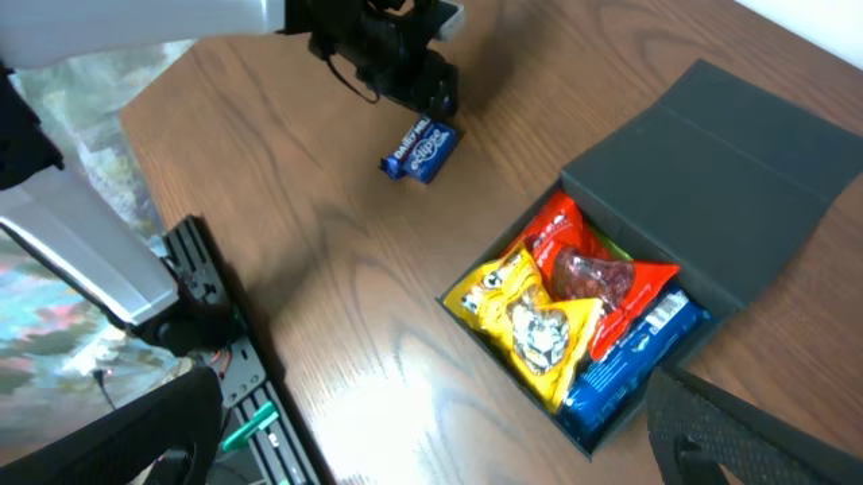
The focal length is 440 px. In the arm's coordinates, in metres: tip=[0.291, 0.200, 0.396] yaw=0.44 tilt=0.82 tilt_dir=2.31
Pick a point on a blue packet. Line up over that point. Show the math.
Blue packet: pixel (612, 377)
Spot straight below the gripper: (540, 399)
Gap right in the picture: about 0.065 m
Gap up in the picture: about 0.019 m
Picture right, in the arm's axes = (cos(yaw), sin(yaw)) = (cos(0.44), sin(0.44)) = (0.905, 0.426)
Picture up, in the arm's axes = (-sin(yaw), cos(yaw)) = (-0.426, 0.905)
Move = gap right * picture right + gap up * picture up = 0.065 * (0.905, 0.426) + 0.019 * (-0.426, 0.905) = (0.051, 0.045) m
Goal = tip + move = (0.291, 0.200) + (0.051, 0.045) = (0.342, 0.245) m
Length of the move = sqrt(0.051^2 + 0.045^2) = 0.068 m
Lined up before moving (within 0.02 m)? 0.068 >= 0.02, so no
